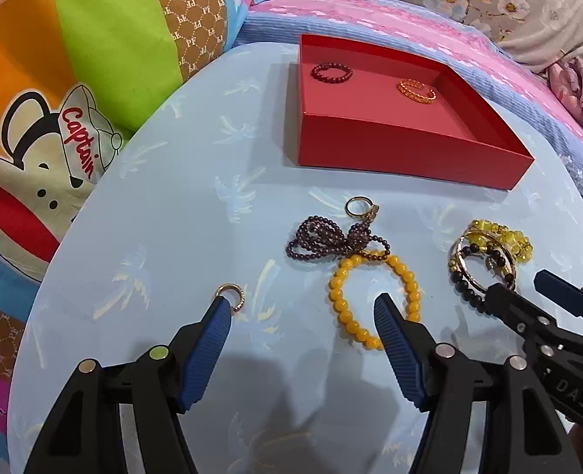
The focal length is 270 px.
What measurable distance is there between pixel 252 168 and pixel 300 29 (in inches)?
15.70

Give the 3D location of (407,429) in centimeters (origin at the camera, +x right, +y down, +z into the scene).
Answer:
(6.4, 10.9, 11.2)

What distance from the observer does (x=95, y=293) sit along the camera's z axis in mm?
140

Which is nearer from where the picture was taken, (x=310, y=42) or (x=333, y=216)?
(x=333, y=216)

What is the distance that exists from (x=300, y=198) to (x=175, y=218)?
0.299ft

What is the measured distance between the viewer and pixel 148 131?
22.5cm

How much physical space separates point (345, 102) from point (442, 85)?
0.671 feet

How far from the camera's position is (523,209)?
21.3 cm

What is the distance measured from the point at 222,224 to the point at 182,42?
0.884ft

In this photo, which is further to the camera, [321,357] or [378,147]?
[378,147]

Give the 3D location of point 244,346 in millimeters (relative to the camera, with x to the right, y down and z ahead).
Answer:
(-26, 60, 136)

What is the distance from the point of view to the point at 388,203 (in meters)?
0.198

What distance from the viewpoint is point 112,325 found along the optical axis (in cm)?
13.1

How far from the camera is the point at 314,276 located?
162mm

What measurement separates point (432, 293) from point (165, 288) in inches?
6.73

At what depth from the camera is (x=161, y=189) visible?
0.188 m

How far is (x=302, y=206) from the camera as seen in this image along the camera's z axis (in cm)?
19.0

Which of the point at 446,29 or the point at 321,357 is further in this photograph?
the point at 446,29

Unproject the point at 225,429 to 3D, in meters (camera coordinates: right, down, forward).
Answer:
(-0.035, 0.100, 0.110)

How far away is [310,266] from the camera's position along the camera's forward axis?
165mm

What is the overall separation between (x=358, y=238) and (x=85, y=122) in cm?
28.8

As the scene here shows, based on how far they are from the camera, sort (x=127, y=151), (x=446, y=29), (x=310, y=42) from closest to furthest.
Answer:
(x=127, y=151) < (x=310, y=42) < (x=446, y=29)

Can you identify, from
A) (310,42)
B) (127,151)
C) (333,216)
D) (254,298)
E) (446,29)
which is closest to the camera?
(254,298)
